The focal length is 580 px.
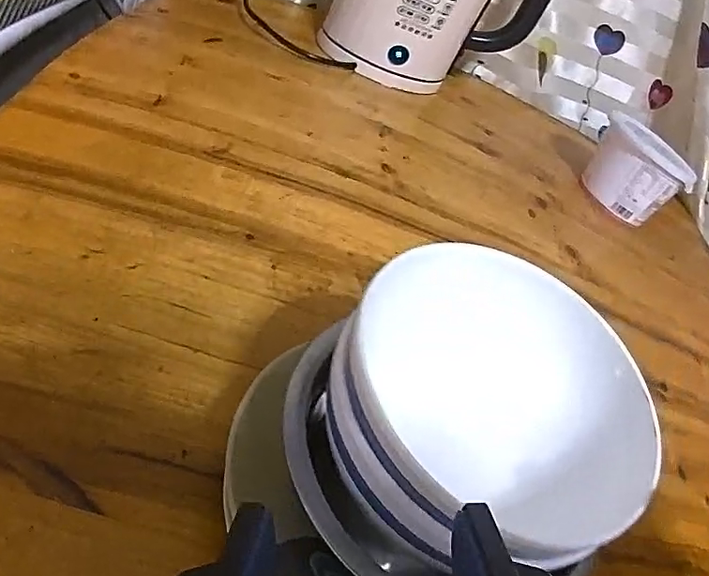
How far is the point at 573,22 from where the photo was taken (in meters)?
0.70

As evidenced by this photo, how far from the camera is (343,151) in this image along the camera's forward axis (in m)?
0.43

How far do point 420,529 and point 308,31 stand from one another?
596 mm

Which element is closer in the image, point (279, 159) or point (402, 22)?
point (279, 159)

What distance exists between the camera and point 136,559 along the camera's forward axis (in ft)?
0.59

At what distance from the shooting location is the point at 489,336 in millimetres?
204

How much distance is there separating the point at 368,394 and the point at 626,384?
107 millimetres

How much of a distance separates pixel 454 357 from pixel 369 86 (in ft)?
1.37

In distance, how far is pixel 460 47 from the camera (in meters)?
0.58

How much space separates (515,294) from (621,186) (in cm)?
43.2

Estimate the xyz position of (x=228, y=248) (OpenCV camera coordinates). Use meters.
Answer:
(-0.068, -0.023, 0.309)

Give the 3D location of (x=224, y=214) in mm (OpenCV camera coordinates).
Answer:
(-75, -44, 328)

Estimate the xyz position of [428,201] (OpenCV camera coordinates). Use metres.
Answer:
(0.055, -0.066, 0.428)

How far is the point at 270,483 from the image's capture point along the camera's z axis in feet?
0.61

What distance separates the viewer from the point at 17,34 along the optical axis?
16.44 inches

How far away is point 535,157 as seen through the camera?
23.65 inches

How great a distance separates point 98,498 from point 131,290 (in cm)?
10.7

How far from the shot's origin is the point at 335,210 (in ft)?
1.22

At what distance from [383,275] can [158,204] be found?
0.610 ft

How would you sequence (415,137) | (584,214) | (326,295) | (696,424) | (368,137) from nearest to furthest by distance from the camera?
(326,295), (696,424), (368,137), (415,137), (584,214)

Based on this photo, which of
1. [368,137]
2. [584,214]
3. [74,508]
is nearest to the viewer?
[74,508]

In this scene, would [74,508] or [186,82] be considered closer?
[74,508]
